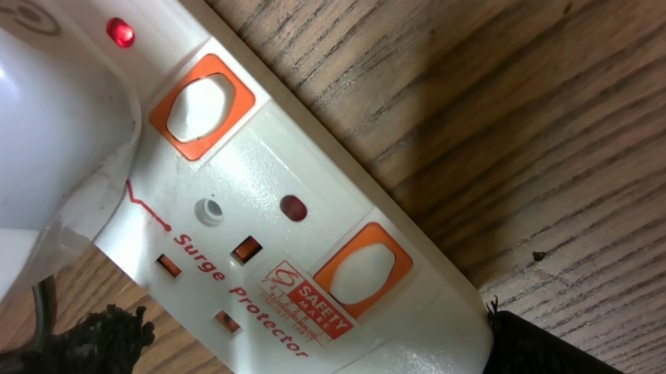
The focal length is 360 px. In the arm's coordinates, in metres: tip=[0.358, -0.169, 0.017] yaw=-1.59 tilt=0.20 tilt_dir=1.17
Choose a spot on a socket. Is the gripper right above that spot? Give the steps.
Socket: pixel (297, 253)
Spot straight below the gripper: (313, 328)
Offset right in the image ≈ -0.004 m
Offset up in the image ≈ 0.022 m
Image right, in the arm's axes = (cos(yaw), sin(yaw)) = (cos(-1.59), sin(-1.59)) = (-0.019, -1.000)
Image up, in the arm's axes = (-sin(yaw), cos(yaw)) = (1.000, -0.019)
Move = offset right * image right + offset up * image up = -0.004 * (-0.019, -1.000) + 0.022 * (1.000, -0.019) = (0.022, 0.004) m
Goal = tip + move = (0.358, -0.169) + (0.022, 0.004) = (0.380, -0.165) m
Distance to move = sqrt(0.022^2 + 0.004^2) = 0.022 m
Lined up (within 0.02 m)? 0.022 >= 0.02, so no
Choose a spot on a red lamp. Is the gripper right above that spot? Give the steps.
Red lamp: pixel (122, 33)
Spot straight below the gripper: (313, 328)
Offset right in the image ≈ -0.045 m
Offset up in the image ≈ 0.072 m
Image right, in the arm's axes = (cos(yaw), sin(yaw)) = (cos(-1.59), sin(-1.59)) = (-0.019, -1.000)
Image up, in the arm's axes = (-sin(yaw), cos(yaw)) = (1.000, -0.019)
Move = offset right * image right + offset up * image up = -0.045 * (-0.019, -1.000) + 0.072 * (1.000, -0.019) = (0.073, 0.044) m
Goal = tip + move = (0.358, -0.169) + (0.073, 0.044) = (0.431, -0.125) m
Distance to move = sqrt(0.073^2 + 0.044^2) = 0.085 m
Lined up (within 0.02 m)? 0.085 >= 0.02, so no
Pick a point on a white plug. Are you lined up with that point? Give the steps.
White plug: pixel (30, 165)
Spot straight below the gripper: (313, 328)
Offset right in the image ≈ -0.042 m
Offset up in the image ≈ 0.050 m
Image right, in the arm's axes = (cos(yaw), sin(yaw)) = (cos(-1.59), sin(-1.59)) = (-0.019, -1.000)
Image up, in the arm's axes = (-sin(yaw), cos(yaw)) = (1.000, -0.019)
Move = offset right * image right + offset up * image up = -0.042 * (-0.019, -1.000) + 0.050 * (1.000, -0.019) = (0.051, 0.041) m
Goal = tip + move = (0.358, -0.169) + (0.051, 0.041) = (0.409, -0.128) m
Distance to move = sqrt(0.051^2 + 0.041^2) = 0.065 m
Lined up (within 0.02 m)? 0.065 >= 0.02, so no
